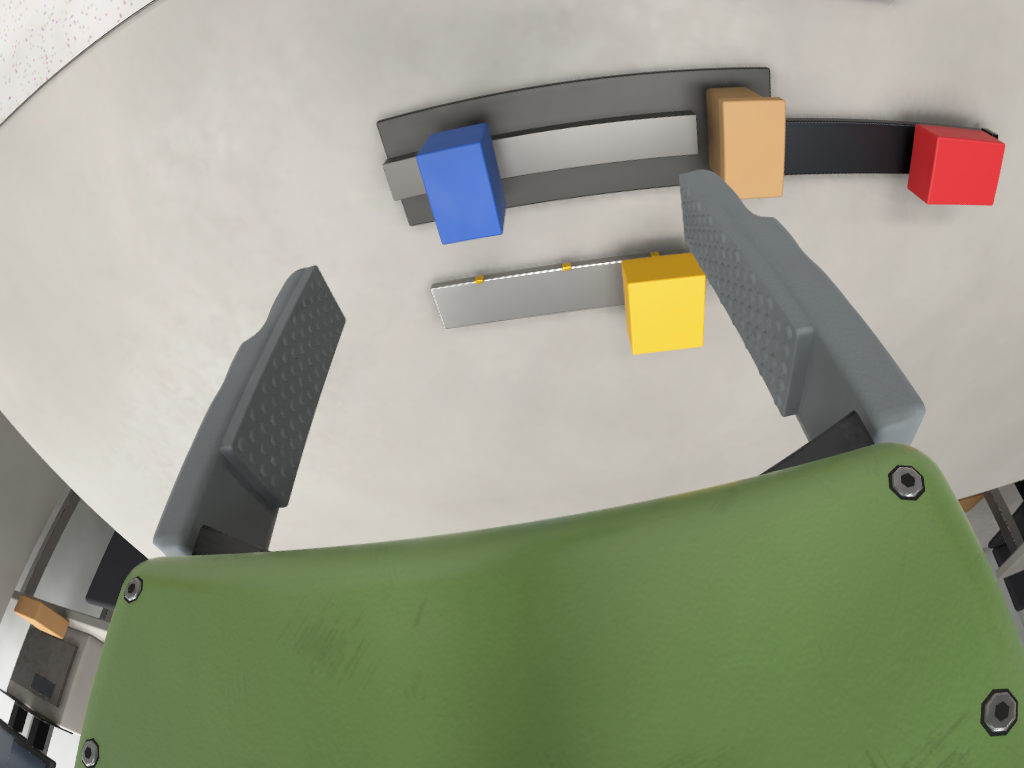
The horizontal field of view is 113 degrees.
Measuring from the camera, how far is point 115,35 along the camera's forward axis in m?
0.30

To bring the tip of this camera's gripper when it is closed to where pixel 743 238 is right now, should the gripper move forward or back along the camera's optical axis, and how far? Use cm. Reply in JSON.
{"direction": "back", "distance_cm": 4.4}

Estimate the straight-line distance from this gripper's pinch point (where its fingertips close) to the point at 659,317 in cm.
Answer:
30.5

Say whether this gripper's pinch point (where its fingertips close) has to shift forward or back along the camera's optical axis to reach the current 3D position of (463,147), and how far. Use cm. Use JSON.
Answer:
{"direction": "forward", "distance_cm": 16.7}

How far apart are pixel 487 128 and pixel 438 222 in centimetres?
7.8

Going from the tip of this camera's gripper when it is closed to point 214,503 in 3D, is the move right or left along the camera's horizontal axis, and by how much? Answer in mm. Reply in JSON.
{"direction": "left", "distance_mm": 54}

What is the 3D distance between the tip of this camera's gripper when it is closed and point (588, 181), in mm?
298

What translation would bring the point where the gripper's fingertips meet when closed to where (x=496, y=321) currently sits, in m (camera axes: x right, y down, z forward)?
(-0.011, -0.023, 0.361)

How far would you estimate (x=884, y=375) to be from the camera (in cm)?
6.3

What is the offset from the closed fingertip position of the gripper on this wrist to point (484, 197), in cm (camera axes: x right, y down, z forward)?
(-1.5, -8.7, 19.1)

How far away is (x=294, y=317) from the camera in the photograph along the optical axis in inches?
4.91

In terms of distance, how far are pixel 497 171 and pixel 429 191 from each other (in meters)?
0.06

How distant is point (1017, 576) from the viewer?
1.44m

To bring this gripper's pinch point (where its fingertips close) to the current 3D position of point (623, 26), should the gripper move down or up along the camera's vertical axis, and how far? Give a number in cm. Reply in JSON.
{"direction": "up", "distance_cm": 23.0}

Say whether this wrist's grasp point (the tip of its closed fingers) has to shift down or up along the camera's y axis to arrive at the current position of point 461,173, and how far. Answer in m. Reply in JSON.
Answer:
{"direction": "up", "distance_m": 0.101}

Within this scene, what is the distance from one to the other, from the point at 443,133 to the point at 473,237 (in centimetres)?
8.3

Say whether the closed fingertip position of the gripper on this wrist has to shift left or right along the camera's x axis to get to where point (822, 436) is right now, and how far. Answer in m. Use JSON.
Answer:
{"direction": "right", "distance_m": 0.048}

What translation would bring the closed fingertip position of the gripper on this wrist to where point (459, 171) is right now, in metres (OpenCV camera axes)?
(-0.031, -0.102, 0.179)

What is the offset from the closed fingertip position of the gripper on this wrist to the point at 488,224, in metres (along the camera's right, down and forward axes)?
(-0.013, -0.072, 0.205)

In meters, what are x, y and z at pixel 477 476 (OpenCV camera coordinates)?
(-0.047, 0.125, 0.691)
